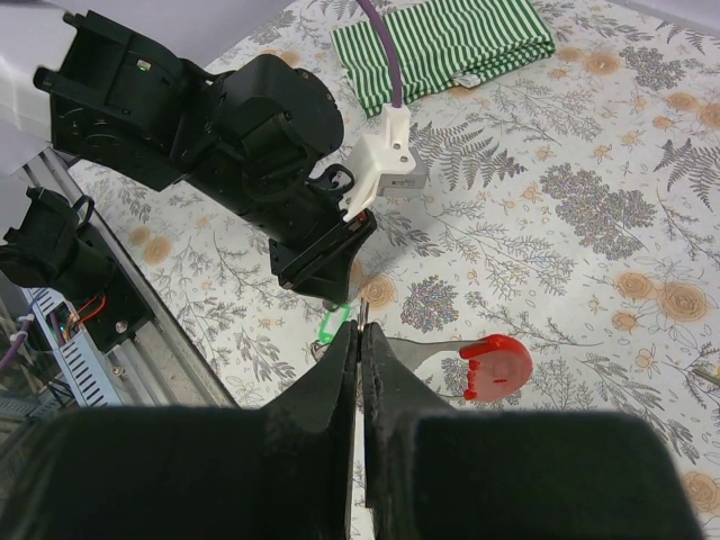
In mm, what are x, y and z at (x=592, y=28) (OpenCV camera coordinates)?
(305, -329, 580)

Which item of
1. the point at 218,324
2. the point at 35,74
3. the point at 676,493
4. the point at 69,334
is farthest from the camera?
the point at 69,334

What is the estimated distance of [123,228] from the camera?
1.913 ft

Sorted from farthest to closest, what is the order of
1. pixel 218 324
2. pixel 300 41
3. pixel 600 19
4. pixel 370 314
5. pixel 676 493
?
pixel 300 41
pixel 600 19
pixel 218 324
pixel 370 314
pixel 676 493

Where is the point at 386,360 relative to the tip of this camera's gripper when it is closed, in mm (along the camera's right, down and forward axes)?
(6, 2, -43)

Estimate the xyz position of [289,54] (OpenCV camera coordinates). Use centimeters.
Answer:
(-11.5, -34.2, 67.9)

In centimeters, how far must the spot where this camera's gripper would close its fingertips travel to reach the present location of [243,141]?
17.0

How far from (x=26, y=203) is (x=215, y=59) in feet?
1.510

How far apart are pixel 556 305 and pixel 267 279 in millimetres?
307

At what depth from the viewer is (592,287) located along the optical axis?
0.424 meters

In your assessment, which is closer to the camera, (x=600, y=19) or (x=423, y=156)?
(x=423, y=156)

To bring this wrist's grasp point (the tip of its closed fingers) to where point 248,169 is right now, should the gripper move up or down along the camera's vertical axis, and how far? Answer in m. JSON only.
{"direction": "up", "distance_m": 0.087}

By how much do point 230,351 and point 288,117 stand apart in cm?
29.3

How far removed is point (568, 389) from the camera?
0.388m

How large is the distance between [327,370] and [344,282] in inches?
12.92

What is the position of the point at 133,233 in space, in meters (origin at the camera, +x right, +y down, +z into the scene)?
(-0.303, -0.055, 0.575)

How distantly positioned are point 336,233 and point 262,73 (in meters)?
0.139

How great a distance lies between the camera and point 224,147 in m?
0.274

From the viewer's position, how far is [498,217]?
479 mm

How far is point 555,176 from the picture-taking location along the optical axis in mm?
488

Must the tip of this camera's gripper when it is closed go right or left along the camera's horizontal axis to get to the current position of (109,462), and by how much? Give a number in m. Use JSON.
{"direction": "left", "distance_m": 0.018}

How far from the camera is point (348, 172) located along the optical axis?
34.6cm

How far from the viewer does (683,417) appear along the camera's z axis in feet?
1.181

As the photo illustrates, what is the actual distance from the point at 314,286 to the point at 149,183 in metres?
0.168

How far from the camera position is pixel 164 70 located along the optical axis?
0.861 ft

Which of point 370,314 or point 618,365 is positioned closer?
point 618,365
